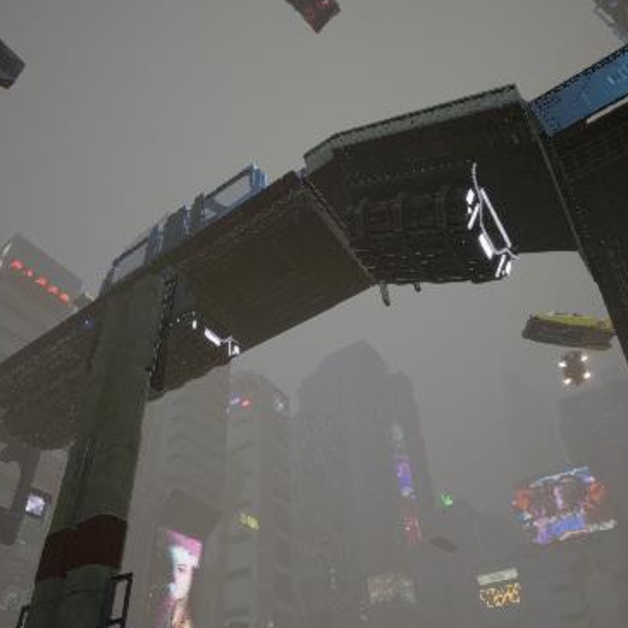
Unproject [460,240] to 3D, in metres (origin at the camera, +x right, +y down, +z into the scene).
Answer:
(3.89, -1.91, 15.37)

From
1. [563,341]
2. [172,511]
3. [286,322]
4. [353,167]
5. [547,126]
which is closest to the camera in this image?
[547,126]

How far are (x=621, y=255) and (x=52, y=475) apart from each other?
191 ft

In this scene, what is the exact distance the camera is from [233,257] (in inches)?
766

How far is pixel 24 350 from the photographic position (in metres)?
23.3

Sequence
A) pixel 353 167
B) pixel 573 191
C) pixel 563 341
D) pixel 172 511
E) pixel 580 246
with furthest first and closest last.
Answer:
1. pixel 172 511
2. pixel 563 341
3. pixel 353 167
4. pixel 580 246
5. pixel 573 191

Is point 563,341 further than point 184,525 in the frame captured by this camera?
No

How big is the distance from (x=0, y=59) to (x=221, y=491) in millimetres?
62524

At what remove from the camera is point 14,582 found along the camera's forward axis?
45698mm

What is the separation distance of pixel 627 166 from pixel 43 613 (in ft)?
55.7

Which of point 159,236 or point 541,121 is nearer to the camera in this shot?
point 541,121

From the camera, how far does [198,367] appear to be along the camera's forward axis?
21.7 meters

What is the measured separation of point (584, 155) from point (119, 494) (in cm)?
1322

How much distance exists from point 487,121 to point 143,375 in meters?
11.0

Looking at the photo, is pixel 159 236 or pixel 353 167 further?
pixel 159 236

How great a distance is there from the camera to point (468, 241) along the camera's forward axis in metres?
15.3

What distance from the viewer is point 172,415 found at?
72955mm

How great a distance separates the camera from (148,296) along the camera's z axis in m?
16.5

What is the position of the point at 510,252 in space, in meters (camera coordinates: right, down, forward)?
(5.68, -1.71, 16.68)

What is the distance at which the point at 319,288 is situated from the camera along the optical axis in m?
20.7

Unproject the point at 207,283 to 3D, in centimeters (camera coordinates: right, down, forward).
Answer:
(-398, -104, 2022)

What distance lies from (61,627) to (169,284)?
10978mm

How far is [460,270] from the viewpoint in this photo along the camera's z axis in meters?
16.5
